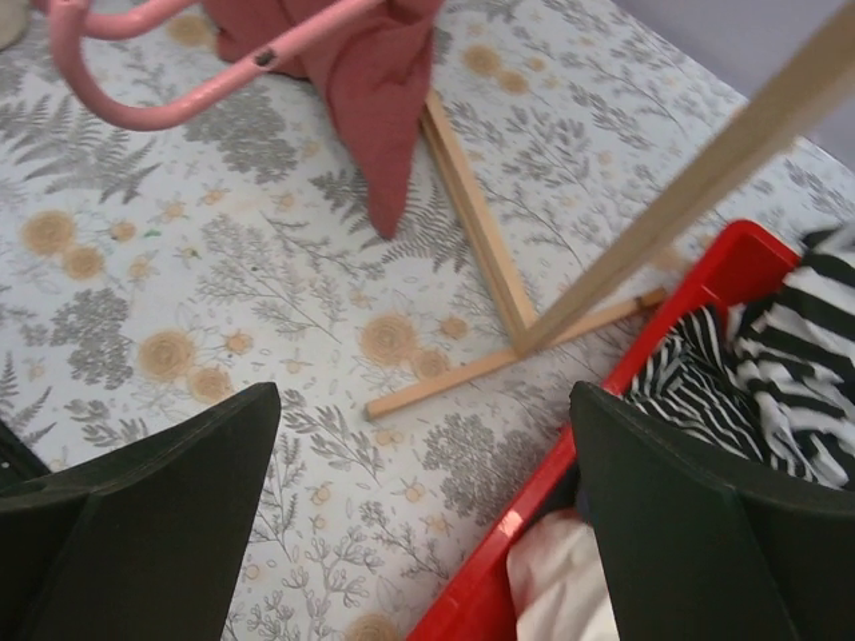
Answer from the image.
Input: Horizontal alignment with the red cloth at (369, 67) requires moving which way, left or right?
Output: Left
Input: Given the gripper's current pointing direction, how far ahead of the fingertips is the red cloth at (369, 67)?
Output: 37.1 centimeters
